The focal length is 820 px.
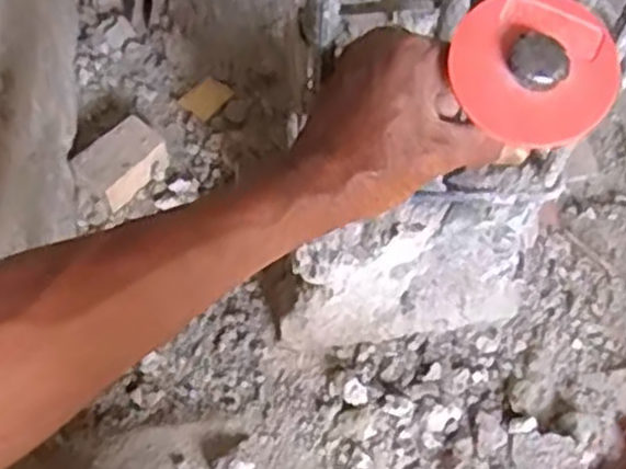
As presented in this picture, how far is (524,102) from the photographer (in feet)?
1.239

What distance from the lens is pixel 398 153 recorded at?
39.2 cm

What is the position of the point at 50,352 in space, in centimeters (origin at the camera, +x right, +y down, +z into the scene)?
(-10.3, 4.6, 32.1)

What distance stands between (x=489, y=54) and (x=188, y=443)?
1.351ft

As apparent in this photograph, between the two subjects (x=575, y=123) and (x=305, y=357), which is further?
(x=305, y=357)

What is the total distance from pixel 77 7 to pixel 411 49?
0.601 m

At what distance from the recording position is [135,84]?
83.8 cm

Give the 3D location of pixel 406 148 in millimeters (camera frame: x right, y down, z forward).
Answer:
(45, -41, 393)

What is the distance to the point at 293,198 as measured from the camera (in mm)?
383

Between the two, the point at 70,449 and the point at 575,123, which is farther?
the point at 70,449

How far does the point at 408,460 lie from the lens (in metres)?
0.648

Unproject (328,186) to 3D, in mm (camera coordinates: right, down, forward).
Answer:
(7, -23, 387)

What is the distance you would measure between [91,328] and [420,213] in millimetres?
274

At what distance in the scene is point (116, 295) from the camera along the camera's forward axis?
339mm

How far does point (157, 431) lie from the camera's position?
2.161 feet

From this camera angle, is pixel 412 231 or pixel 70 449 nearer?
pixel 412 231

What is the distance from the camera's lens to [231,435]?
65.7 cm

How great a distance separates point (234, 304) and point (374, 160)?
346 millimetres

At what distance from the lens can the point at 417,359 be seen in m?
0.680

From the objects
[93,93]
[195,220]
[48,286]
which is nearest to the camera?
[48,286]

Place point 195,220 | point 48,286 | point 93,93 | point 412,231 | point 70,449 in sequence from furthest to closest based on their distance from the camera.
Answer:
point 93,93 > point 70,449 > point 412,231 > point 195,220 > point 48,286

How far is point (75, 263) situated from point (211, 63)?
559 millimetres

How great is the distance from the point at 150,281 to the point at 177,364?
14.10 inches
